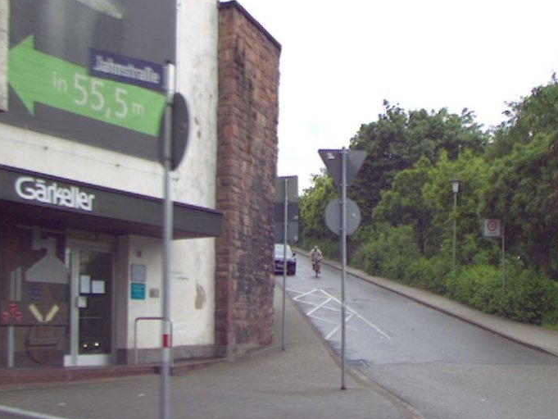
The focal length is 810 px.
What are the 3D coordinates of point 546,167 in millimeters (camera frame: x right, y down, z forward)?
(8604, -1258, 26544)

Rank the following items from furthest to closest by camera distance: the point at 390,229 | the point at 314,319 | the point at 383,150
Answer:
the point at 383,150 → the point at 390,229 → the point at 314,319

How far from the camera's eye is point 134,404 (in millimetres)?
10061

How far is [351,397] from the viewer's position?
11.3 meters

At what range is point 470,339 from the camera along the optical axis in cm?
2145

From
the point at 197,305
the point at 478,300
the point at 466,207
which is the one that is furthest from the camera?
the point at 466,207

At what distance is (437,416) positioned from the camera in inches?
400

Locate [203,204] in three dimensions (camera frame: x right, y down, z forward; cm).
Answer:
(-159, -8, 1717)

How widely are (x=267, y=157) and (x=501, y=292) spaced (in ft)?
41.0

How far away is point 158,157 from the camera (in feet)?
52.6

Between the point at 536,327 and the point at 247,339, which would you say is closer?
the point at 247,339

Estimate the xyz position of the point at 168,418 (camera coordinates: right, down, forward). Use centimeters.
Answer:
(-126, 228, 903)

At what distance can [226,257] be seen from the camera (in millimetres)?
17185

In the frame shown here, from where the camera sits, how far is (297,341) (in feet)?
64.9

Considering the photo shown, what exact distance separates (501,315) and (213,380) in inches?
630

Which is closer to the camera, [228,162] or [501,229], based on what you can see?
[228,162]

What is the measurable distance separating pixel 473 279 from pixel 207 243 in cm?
1686

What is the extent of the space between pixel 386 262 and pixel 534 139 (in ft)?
58.5

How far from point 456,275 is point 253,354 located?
18.3 m

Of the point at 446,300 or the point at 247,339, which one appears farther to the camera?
the point at 446,300

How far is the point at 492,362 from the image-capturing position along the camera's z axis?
17.4m

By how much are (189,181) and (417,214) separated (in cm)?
2834

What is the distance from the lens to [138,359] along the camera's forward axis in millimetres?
15082
